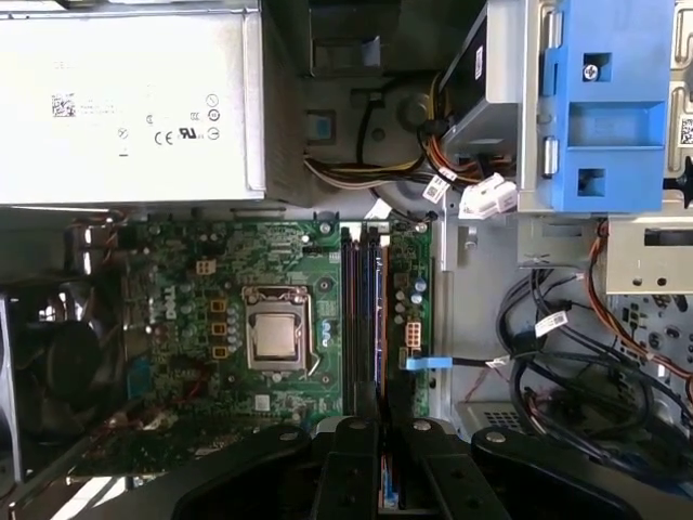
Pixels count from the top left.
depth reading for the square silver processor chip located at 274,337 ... 329 mm.
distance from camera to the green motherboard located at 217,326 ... 330 mm.
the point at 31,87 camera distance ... 180 mm.
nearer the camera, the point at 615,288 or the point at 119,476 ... The point at 615,288.
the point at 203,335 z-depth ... 337 mm.
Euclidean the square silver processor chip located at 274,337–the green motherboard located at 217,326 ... 45 mm.
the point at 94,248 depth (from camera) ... 289 mm.
